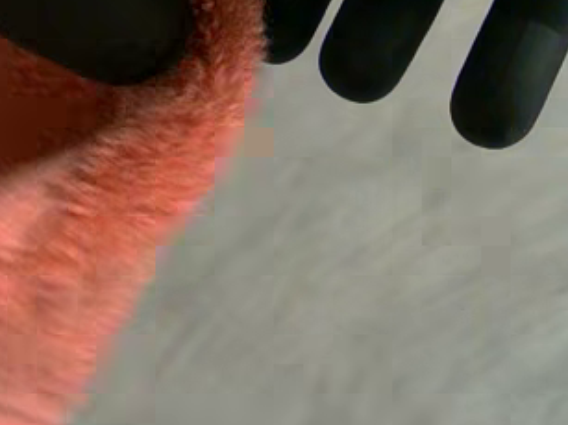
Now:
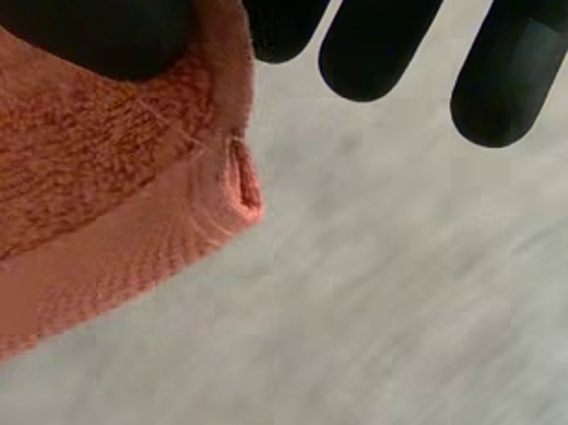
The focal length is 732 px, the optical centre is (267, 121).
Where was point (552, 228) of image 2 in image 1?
out of view
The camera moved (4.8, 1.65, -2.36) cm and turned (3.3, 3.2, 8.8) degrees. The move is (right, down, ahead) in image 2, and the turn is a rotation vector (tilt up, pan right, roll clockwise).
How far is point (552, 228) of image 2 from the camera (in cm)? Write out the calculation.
In image 1: out of view, so can't triangulate
Depth by eye ~ 57.0 cm
